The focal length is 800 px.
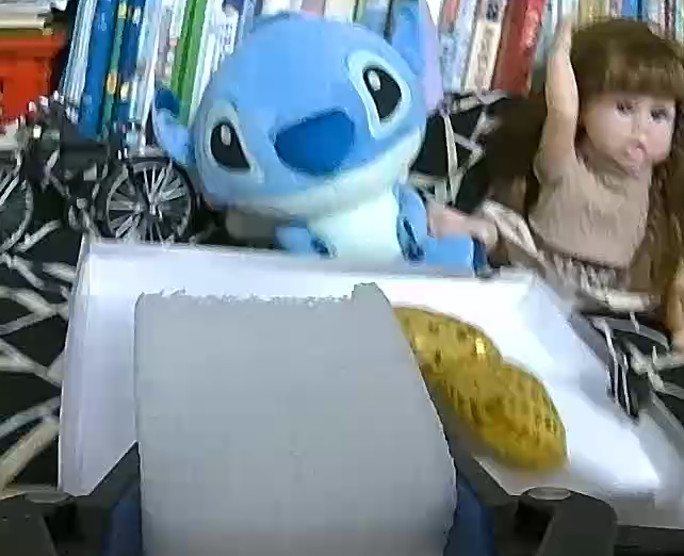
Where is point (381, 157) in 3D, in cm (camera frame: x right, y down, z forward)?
(2.4, -7.3, 47.5)

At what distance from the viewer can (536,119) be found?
578 millimetres

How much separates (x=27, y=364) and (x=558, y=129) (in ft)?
1.27

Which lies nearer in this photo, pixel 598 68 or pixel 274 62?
pixel 274 62

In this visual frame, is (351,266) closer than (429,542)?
No

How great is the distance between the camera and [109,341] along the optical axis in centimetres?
41.5

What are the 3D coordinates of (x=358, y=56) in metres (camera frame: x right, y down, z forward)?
(0.010, -0.132, 0.462)

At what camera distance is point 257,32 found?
1.550 ft

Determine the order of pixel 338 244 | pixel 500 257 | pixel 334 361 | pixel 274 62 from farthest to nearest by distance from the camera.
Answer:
pixel 500 257, pixel 338 244, pixel 274 62, pixel 334 361

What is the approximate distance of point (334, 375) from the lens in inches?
5.69

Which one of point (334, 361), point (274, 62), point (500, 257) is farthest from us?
point (500, 257)

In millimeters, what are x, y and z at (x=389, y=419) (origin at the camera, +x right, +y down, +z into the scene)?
(8, 25, 138)

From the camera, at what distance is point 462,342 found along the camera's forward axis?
391 mm

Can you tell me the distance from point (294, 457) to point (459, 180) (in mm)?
525

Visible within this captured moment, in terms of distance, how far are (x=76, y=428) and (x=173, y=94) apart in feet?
1.05

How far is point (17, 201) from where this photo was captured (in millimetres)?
486

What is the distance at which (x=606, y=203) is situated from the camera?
0.57 meters

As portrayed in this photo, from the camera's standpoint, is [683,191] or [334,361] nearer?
[334,361]

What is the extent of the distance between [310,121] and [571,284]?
0.813 feet

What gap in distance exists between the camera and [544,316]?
51.2cm

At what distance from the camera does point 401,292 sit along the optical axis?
1.658 feet

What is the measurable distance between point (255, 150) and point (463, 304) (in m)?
0.17

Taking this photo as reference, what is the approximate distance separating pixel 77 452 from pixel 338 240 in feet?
0.84
